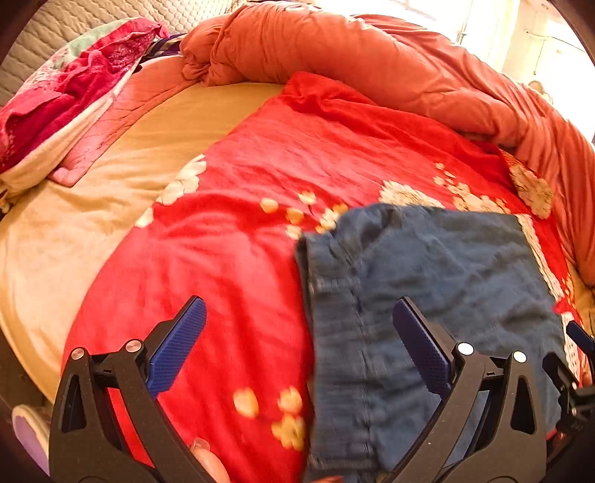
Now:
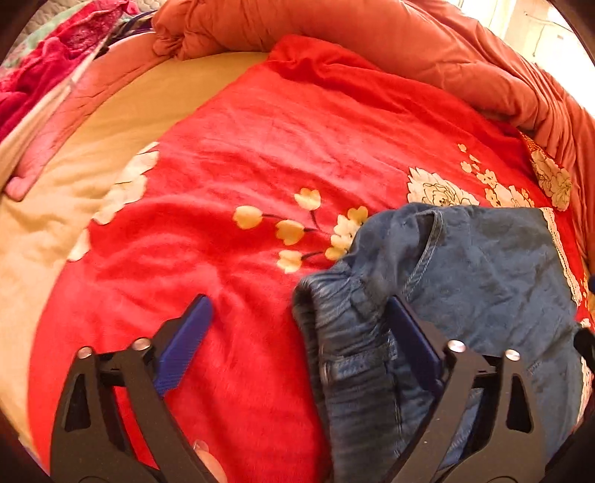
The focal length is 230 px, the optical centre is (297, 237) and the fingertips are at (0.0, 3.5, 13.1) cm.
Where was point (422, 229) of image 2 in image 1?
[383, 218]
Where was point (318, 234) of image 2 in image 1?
[313, 218]
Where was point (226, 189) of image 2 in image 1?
[255, 189]
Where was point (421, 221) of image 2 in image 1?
[384, 213]
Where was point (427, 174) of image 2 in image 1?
[398, 185]
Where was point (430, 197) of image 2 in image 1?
[397, 200]
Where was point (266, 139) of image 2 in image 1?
[281, 159]
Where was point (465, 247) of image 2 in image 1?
[420, 234]
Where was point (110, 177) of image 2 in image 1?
[163, 176]
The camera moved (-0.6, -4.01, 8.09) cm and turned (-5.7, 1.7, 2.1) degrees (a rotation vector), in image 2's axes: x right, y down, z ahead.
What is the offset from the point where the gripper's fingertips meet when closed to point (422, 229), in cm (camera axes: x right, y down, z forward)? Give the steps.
Same point in image 1: (383, 218)
Lens distortion: too large to triangulate
Depth by eye: about 14.3 cm
Right of the camera: about 8.8 cm
Down from the camera: about -0.5 cm
From the fingertips = (right, down, depth) - fingertips = (8.8, -0.5, 14.3) - (0.0, 3.5, 13.1) = (8.8, -4.0, 1.2) cm
Is that point where the fingertips would close? no
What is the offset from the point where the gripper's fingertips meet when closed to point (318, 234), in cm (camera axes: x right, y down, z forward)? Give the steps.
Same point in image 1: (313, 218)
Lens distortion: small
Without the rotation = (313, 218) rotated by (5.7, -1.7, -2.1) degrees = (305, 194)
Parallax in y = 194 - 234 = -40 px
Pixels from centre = 194 - 237 = -43 px
Depth = (focal length * move down - pixels from centre * move ahead) / parallax = (230 * (-4.01) - (-43) * 8.09) / (-40) = (-922.3 - (-347.87)) / (-40) = -574.43 / (-40) = 14.4 cm
Right of the camera = (x - centre x) * depth / focal length = (318 - 297) * 14.4 / 230 = 1.3 cm
Down from the camera = (y - centre y) * depth / focal length = (234 - 237) * 14.4 / 230 = -0.2 cm
From the fingertips = (right, down, depth) - fingertips = (1.3, -0.2, 14.4) - (0.0, 3.5, 13.1) = (1.3, -3.7, 1.3) cm
Is that point where the fingertips would close? no
